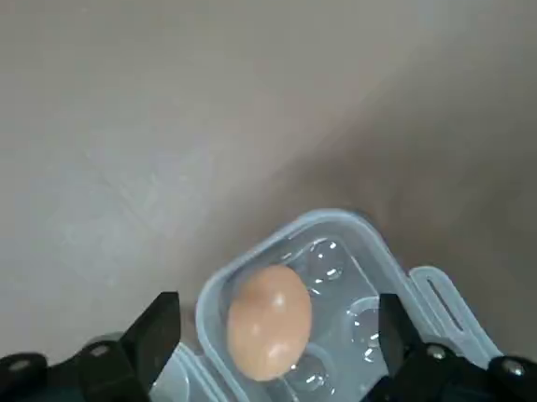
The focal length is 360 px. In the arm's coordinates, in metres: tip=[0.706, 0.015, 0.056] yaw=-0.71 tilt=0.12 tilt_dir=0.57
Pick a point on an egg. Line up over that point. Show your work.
Egg: pixel (268, 323)
Spot straight below the gripper: (282, 284)
Gap right in the image ≈ -0.007 m
Gap up in the image ≈ -0.018 m
Image right, in the arm's axes = (cos(yaw), sin(yaw)) = (cos(-0.71), sin(-0.71)) = (0.758, -0.652)
Image up, in the arm's axes = (-sin(yaw), cos(yaw)) = (0.652, 0.758)
Move = gap right * image right + gap up * image up = -0.007 * (0.758, -0.652) + (-0.018) * (0.652, 0.758) = (-0.017, -0.009) m
New position = tip + move = (0.706, 0.015) + (-0.017, -0.009) = (0.689, 0.006) m
Distance to move = sqrt((-0.017)^2 + (-0.009)^2) = 0.019 m
Already lined up (within 0.02 m)? 0.019 < 0.02, so yes
